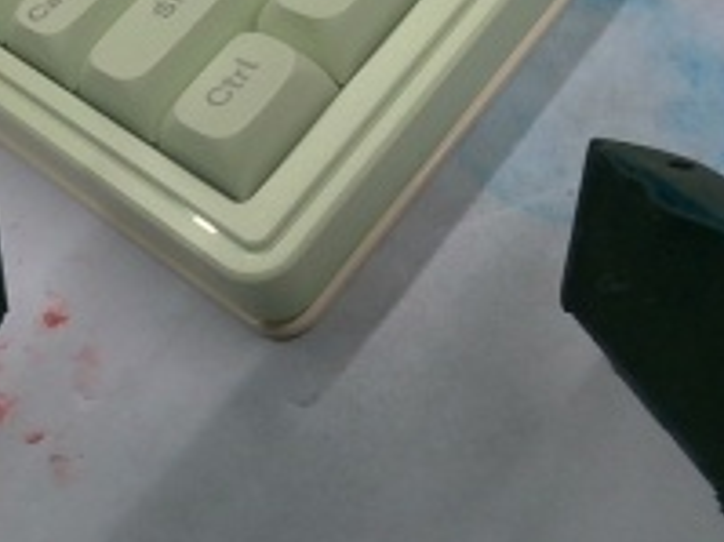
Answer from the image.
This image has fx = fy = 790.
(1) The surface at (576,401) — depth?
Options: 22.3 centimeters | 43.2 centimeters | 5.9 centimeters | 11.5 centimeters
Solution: 11.5 centimeters
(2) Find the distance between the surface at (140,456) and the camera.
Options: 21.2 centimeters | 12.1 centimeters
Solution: 12.1 centimeters
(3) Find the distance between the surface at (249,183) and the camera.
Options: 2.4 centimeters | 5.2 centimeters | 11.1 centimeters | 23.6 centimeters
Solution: 11.1 centimeters
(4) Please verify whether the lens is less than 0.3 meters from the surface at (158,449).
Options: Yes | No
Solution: Yes
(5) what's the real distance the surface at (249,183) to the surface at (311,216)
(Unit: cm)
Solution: 1.0 centimeters
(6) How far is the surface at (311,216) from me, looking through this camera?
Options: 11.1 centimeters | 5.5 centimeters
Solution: 11.1 centimeters
